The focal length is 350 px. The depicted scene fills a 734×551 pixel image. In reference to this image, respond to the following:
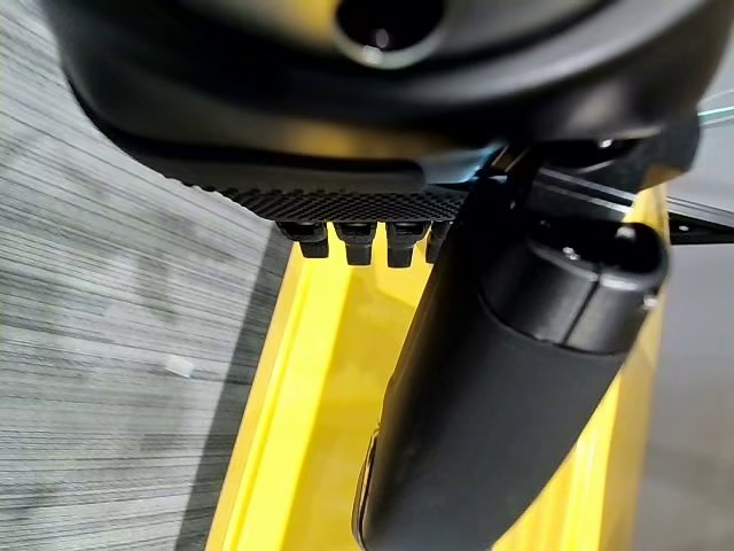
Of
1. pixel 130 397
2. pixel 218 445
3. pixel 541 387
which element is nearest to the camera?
pixel 541 387

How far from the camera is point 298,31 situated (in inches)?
1.62

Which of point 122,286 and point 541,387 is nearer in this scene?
point 541,387

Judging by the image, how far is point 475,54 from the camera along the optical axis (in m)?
0.042

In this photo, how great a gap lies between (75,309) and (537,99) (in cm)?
65.0

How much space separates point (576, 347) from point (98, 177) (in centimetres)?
65.4

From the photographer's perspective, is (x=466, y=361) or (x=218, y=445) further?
(x=218, y=445)

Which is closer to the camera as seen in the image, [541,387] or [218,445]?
[541,387]

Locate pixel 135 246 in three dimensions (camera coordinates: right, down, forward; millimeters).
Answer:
(-389, -71, 547)

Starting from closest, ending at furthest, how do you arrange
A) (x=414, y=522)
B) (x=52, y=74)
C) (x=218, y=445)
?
(x=414, y=522)
(x=52, y=74)
(x=218, y=445)

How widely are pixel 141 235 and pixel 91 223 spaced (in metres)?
0.064

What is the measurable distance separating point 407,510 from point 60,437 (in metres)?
0.641

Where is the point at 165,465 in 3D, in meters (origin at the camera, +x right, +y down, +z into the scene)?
(-0.381, 0.305, 0.610)

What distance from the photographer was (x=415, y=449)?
0.283 feet

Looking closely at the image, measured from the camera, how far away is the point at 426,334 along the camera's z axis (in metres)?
0.079

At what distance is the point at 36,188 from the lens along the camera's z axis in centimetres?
45.6

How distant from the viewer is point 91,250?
50.6 centimetres

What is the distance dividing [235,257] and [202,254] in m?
0.059

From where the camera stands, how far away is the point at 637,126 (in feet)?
0.165

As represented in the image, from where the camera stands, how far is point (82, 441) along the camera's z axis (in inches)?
20.44

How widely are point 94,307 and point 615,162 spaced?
656 millimetres

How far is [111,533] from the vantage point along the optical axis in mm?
558

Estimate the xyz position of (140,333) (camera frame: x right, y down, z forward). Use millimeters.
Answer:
(-392, 68, 562)
